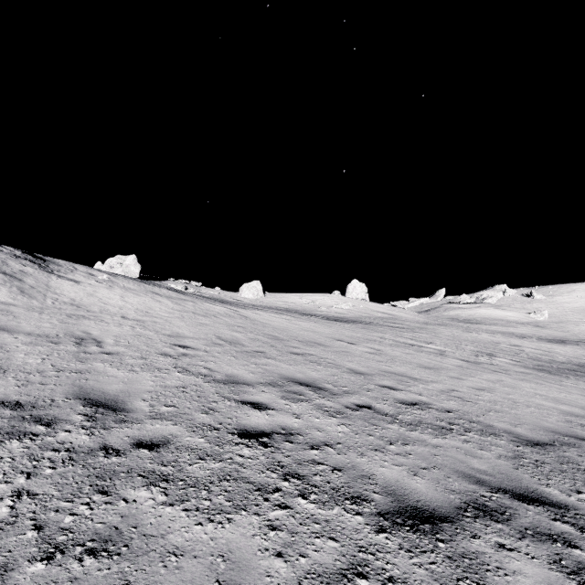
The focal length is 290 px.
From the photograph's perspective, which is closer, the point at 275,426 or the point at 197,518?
the point at 197,518

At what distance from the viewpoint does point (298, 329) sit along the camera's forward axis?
52.0 ft

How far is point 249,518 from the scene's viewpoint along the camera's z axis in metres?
2.63

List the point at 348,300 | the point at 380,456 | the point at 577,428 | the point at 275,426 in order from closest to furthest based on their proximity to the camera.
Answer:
the point at 380,456, the point at 275,426, the point at 577,428, the point at 348,300

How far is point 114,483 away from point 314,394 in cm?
414

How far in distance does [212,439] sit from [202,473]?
28.7 inches

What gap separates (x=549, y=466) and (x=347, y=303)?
3074cm

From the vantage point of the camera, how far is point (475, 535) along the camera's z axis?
9.30ft

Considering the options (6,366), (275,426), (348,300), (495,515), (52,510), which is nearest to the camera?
(52,510)

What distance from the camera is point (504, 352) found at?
1912cm

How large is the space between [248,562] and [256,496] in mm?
735

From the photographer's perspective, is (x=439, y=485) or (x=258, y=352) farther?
(x=258, y=352)

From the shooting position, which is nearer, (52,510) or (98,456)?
(52,510)

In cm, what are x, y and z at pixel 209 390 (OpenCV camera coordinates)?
(-157, 187, 556)

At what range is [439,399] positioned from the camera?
24.4 feet

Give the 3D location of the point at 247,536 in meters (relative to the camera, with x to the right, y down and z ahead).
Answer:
(-0.38, 2.03, 2.44)

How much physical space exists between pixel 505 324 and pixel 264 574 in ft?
233

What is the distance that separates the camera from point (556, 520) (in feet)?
10.6

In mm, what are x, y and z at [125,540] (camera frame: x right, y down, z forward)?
(-1277, 1899, 2238)

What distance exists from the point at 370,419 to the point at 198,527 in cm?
378

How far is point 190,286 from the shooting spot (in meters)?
35.7

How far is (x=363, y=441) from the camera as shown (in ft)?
14.9

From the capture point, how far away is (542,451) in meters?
5.20
